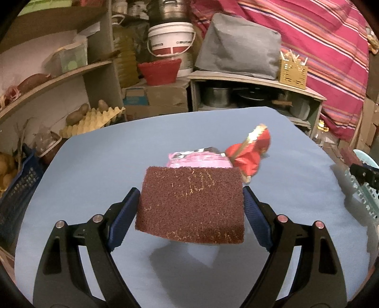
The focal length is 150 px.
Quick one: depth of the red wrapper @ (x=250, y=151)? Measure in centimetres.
20.6 cm
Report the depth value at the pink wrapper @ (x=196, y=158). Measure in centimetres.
20.3 cm
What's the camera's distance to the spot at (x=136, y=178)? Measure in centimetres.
23.3 cm
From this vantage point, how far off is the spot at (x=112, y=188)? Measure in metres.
0.216 m
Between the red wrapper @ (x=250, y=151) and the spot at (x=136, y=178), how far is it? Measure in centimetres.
18.9 cm
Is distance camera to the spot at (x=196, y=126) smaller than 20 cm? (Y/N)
N
